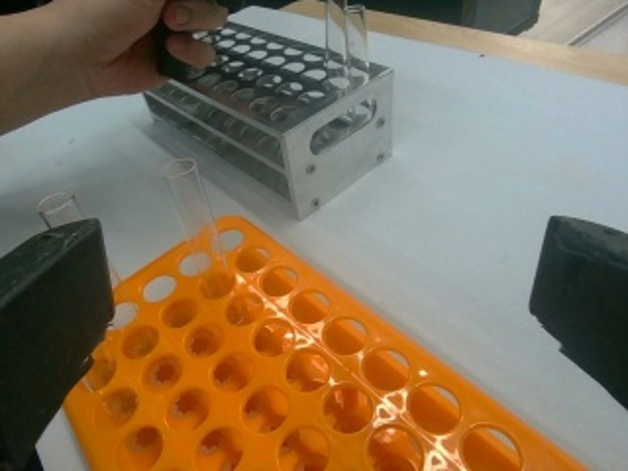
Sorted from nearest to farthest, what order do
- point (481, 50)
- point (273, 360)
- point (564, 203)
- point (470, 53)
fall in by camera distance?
point (273, 360), point (564, 203), point (470, 53), point (481, 50)

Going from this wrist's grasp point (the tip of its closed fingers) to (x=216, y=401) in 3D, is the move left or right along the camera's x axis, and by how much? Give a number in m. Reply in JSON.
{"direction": "left", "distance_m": 0.041}

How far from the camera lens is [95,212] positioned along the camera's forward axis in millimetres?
345

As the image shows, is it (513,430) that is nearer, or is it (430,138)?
(513,430)

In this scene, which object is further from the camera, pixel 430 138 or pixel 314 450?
pixel 430 138

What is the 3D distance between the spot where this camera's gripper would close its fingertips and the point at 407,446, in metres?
0.09

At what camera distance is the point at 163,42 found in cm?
29.1

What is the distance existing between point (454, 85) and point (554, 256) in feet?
1.24

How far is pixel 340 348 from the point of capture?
0.607ft

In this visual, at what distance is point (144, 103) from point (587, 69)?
1.549ft

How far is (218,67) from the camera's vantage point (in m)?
0.34

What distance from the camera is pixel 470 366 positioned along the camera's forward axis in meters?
0.22

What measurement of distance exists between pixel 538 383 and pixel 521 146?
19.8 centimetres

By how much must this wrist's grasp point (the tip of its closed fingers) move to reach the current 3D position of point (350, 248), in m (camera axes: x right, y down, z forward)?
(0.021, 0.002, 0.172)

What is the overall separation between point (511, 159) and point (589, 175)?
0.168 ft

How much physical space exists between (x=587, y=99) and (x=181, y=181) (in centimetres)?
36.0

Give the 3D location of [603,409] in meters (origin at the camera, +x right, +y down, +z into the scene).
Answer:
(0.129, 0.078, 0.197)

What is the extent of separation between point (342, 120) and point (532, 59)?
30.2 centimetres

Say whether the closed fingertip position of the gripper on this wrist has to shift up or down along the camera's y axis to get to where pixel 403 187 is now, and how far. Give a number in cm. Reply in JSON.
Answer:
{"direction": "up", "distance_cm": 4.2}

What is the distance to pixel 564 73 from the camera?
16.02 inches

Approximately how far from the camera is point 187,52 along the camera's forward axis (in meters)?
0.29

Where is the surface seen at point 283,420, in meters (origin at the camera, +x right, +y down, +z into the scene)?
(-0.012, 0.073, 0.167)

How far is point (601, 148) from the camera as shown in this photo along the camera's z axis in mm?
325

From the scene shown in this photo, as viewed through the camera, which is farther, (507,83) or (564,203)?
(507,83)

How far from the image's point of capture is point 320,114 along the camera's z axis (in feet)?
0.89

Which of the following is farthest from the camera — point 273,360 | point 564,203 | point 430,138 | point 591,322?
point 430,138

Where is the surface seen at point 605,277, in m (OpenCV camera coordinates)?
(0.048, 0.007, 0.073)
